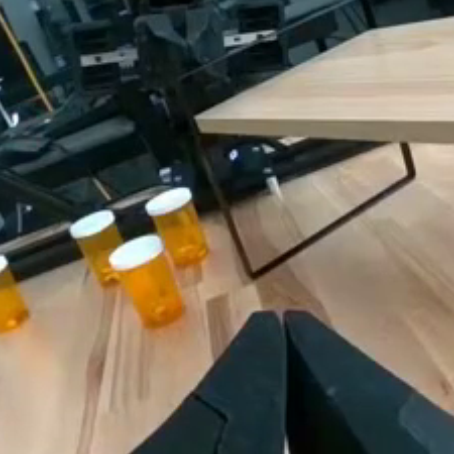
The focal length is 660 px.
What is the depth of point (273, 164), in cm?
76.6
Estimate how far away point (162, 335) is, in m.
0.519
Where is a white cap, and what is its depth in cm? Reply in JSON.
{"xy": [140, 251], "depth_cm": 52.9}
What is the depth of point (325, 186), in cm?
68.9
